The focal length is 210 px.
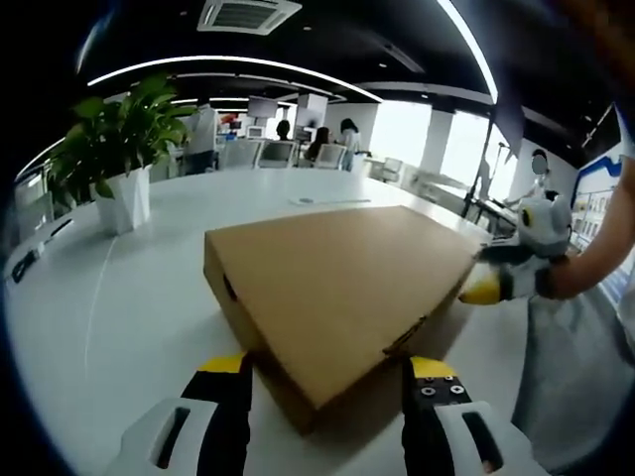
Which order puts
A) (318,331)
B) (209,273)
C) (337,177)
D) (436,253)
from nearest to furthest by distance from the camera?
1. (318,331)
2. (209,273)
3. (436,253)
4. (337,177)

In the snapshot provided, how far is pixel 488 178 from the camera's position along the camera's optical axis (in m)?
0.89

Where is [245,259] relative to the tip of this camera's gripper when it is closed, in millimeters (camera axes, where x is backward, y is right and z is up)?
(-1, -49, 51)

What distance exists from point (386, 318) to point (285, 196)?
1.785ft

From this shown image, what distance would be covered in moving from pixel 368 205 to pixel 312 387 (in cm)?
61.6

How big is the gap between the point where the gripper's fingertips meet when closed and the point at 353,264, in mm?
55

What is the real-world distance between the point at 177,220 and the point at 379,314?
456 millimetres

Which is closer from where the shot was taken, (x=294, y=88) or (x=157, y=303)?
(x=157, y=303)

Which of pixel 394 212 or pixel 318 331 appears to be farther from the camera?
pixel 394 212

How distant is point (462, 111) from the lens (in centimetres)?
291.3

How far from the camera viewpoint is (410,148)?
414.3 cm

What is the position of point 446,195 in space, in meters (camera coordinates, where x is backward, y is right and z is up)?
(-2.100, 1.399, 0.753)

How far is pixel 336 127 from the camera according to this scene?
521.7 cm

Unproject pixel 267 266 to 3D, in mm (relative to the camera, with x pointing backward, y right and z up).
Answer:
(-123, -36, -4)

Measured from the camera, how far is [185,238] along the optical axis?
0.31 meters

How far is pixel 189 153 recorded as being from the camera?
1916 mm

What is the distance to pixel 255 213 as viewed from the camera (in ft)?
1.45

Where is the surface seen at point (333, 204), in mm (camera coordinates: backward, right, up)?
(-583, 17, 157)

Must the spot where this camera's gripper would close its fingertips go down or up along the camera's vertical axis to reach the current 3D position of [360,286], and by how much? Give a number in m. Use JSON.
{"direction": "up", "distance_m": 0.035}

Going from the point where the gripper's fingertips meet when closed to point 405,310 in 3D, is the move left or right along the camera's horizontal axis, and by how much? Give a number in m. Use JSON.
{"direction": "right", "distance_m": 0.047}

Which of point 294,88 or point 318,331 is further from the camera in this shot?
point 294,88

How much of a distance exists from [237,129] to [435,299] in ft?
23.92

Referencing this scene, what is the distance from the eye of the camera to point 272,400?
0.13 metres

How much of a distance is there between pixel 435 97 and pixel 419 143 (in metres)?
1.27

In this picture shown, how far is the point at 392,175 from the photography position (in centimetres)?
430.3

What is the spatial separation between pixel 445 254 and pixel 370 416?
17.2 cm

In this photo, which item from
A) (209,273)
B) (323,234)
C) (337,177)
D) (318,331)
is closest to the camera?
(318,331)
